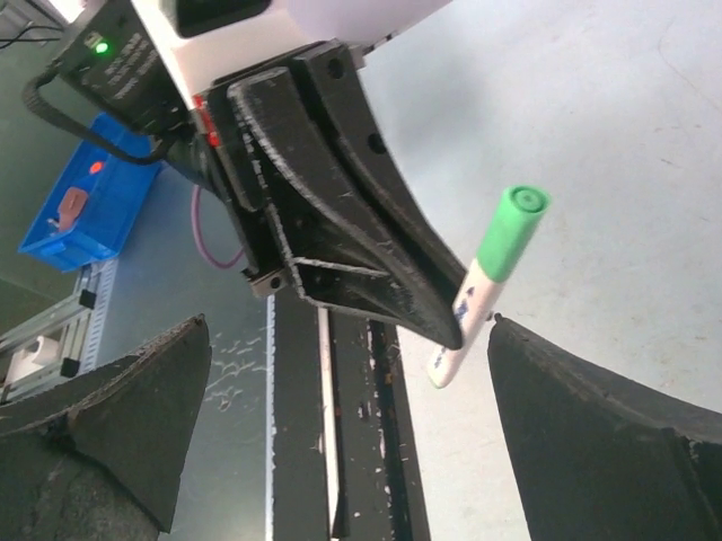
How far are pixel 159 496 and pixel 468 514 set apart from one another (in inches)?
12.01

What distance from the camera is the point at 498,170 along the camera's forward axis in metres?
0.48

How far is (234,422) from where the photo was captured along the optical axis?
51.3 cm

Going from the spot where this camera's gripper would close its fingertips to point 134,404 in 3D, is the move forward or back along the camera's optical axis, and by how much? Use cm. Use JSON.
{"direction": "back", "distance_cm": 5.5}

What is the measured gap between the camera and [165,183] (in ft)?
2.80

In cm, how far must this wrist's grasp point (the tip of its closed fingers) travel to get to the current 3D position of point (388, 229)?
5.1

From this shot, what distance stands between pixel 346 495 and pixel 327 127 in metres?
0.33

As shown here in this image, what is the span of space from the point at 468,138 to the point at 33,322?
82.4 centimetres

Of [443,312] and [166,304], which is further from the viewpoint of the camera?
[166,304]

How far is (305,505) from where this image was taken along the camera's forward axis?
42.5 centimetres

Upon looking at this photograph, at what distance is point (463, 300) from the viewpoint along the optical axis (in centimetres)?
16.9

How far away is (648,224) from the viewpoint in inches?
14.92

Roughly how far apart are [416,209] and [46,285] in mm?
2280

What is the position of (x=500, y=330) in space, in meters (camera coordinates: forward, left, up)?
(0.139, -0.040, -0.017)

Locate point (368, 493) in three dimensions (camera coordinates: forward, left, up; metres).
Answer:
(0.401, -0.006, -0.184)

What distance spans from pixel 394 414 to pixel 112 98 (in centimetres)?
32.1

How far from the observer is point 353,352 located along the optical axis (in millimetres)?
474

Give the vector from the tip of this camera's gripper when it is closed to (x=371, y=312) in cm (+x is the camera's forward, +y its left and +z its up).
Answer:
(5.8, -0.8, -0.1)

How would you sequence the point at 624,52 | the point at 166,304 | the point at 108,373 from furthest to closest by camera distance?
1. the point at 166,304
2. the point at 624,52
3. the point at 108,373

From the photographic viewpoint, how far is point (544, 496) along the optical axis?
106 mm

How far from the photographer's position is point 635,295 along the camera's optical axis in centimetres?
36.1

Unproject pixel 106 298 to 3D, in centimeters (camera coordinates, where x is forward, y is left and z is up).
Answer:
(78.1, 41.4, -4.5)

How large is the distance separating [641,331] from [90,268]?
855mm

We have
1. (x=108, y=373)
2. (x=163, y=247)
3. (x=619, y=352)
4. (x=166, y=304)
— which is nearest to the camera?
(x=108, y=373)

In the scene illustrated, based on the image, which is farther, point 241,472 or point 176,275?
point 176,275

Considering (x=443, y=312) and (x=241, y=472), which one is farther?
(x=241, y=472)

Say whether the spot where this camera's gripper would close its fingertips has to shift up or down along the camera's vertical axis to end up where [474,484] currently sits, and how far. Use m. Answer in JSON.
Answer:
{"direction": "down", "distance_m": 0.143}
